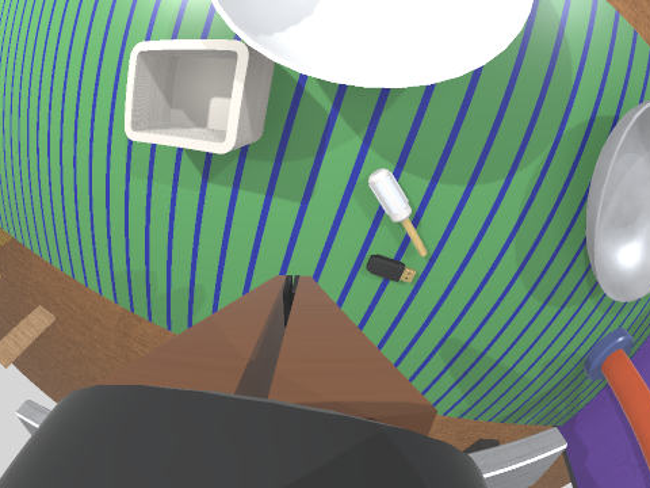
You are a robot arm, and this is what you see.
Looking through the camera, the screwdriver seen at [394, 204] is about 22 centimeters away.
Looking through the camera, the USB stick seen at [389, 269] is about 25 centimeters away.
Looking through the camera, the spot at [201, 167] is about 24 centimeters away.
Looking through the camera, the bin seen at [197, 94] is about 21 centimeters away.
